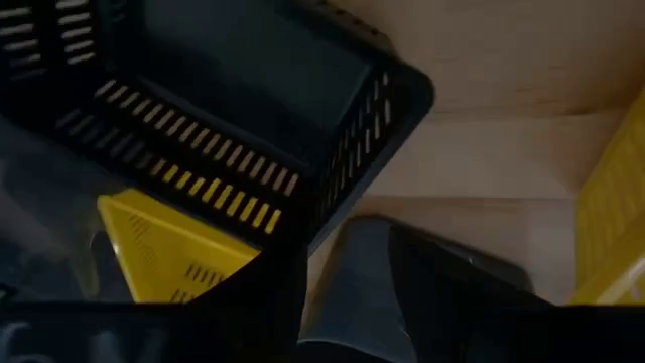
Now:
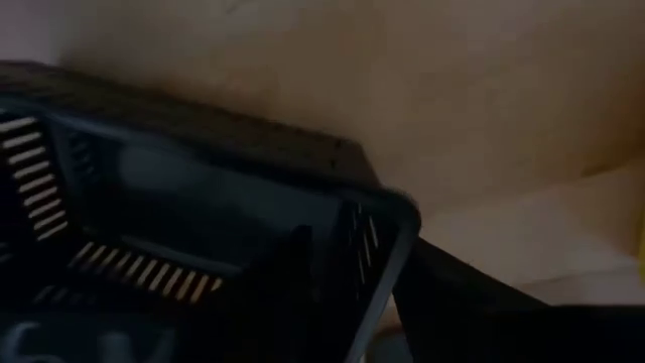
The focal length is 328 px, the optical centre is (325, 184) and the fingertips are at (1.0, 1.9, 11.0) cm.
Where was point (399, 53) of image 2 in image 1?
out of view
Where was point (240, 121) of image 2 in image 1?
out of view
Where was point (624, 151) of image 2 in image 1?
[608, 99]
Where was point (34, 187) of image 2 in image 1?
[71, 8]
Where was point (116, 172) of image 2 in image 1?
[143, 22]
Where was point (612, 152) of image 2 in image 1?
[597, 98]
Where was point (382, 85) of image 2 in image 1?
out of view
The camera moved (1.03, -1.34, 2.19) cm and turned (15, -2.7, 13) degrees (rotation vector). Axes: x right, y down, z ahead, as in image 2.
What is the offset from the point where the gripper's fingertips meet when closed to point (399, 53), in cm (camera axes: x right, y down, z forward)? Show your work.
Same point in image 1: out of view, so can't triangulate
Depth by eye ≈ 10.3 cm
Right of the camera = (x - centre x) × depth / focal length = (399 - 325) × 10.3 / 328 = 2.3 cm
Down from the camera = (y - centre y) × depth / focal length = (53 - 184) × 10.3 / 328 = -4.1 cm
Offset = (right, down, depth) - fingertips = (2.3, -4.1, 10.3) - (1.0, 1.9, 11.0) = (1.3, -6.0, -0.7) cm
Between the fingers? no
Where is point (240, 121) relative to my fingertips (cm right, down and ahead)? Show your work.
Same point in image 1: out of view, so can't triangulate
Depth by eye ≈ 10.9 cm
Right of the camera = (x - centre x) × depth / focal length = (240 - 325) × 10.9 / 328 = -2.8 cm
Down from the camera = (y - centre y) × depth / focal length = (121 - 184) × 10.9 / 328 = -2.1 cm
Offset = (right, down, depth) - fingertips = (-2.8, -2.1, 10.9) - (1.0, 1.9, 11.0) = (-3.8, -4.0, -0.1) cm
Between the fingers? no
